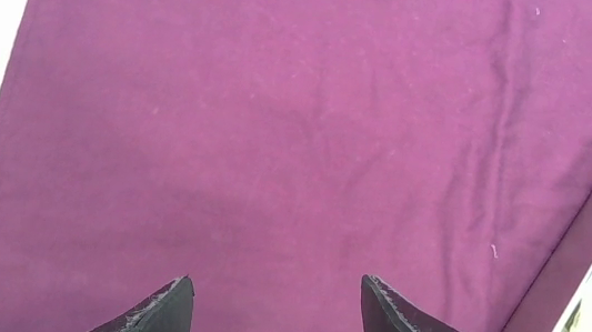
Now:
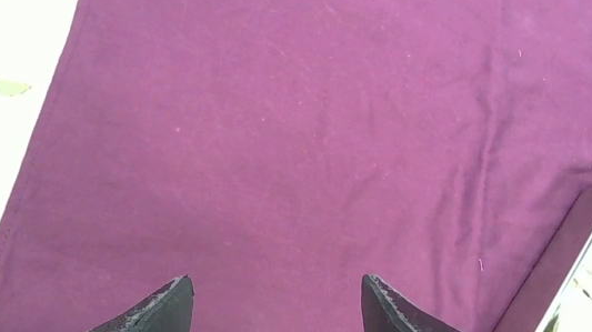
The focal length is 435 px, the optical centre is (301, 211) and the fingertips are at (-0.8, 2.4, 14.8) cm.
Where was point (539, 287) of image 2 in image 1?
[559, 276]
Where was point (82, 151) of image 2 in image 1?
[48, 140]
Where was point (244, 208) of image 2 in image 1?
[233, 196]
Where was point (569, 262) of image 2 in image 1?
out of view
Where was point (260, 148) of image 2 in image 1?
[249, 128]
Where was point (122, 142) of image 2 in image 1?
[93, 128]
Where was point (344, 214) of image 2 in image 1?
[345, 200]
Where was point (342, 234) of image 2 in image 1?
[343, 223]
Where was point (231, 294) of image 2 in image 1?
[221, 292]
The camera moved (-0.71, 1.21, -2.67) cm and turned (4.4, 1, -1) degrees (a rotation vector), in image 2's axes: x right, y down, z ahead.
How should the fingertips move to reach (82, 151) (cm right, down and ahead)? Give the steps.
Match in image 1: (48, 140)
Lens distortion: small
Corrected for the turn = (48, 140) rotated by (-4.4, -1, 1) degrees = (41, 169)
Disparity in x = 41 − 82 = -41 px
Pixels from centre = 41 − 301 = -260 px
Depth = (focal length × move right − pixels from centre × move ahead) / disparity = (435 × (-0.71) − (-260) × (-2.67)) / (-41) = (-308.85 − 694.2) / (-41) = -1003.05 / (-41) = 24.5 cm
Right of the camera = (x − centre x) × depth / focal length = (82 − 301) × 24.5 / 435 = -12.3 cm
Down from the camera = (y − centre y) × depth / focal length = (151 − 211) × 24.5 / 435 = -3.4 cm
From the fingertips = (right, down, depth) − fingertips = (-12.3, -3.4, 24.5) − (-0.8, 2.4, 14.8) = (-11.5, -5.8, 9.7) cm
Would closing now pinch that exact spot? no
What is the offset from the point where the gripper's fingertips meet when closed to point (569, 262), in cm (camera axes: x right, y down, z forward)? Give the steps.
Match in image 1: out of view, so can't triangulate
Depth by eye ≈ 30.5 cm
Right of the camera ≈ 19.0 cm
Down from the camera ≈ 3.6 cm
From the fingertips = (right, down, depth) − fingertips = (19.0, 3.6, 30.5) − (-0.8, 2.4, 14.8) = (19.8, 1.2, 15.7) cm
Would closing now pinch that exact spot? no
